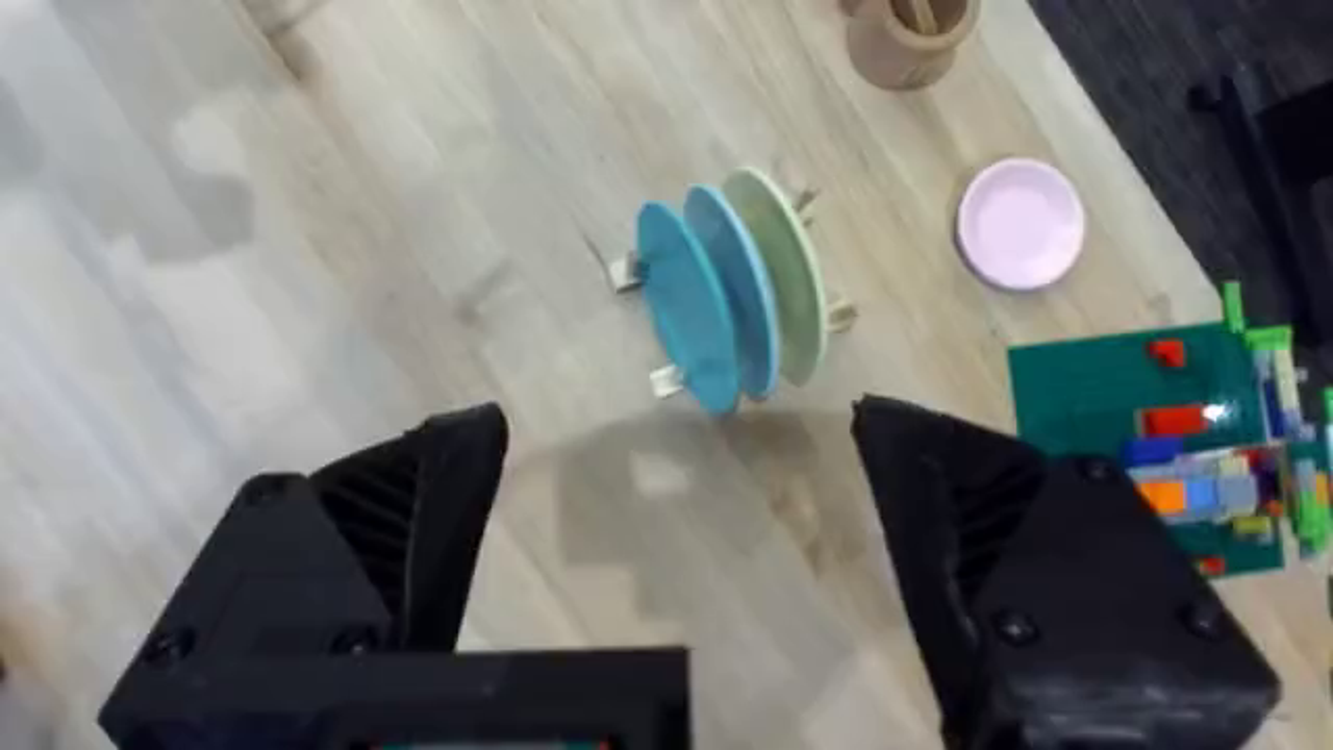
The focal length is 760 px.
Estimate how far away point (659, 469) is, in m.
0.457
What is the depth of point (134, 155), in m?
0.438
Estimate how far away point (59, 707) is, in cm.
43.0
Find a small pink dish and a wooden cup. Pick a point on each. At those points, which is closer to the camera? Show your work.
Small pink dish: pixel (1019, 221), depth ≈ 46.8 cm
Wooden cup: pixel (909, 38), depth ≈ 41.4 cm
Compare the depths: 41.4 < 46.8
Closer to the camera: wooden cup
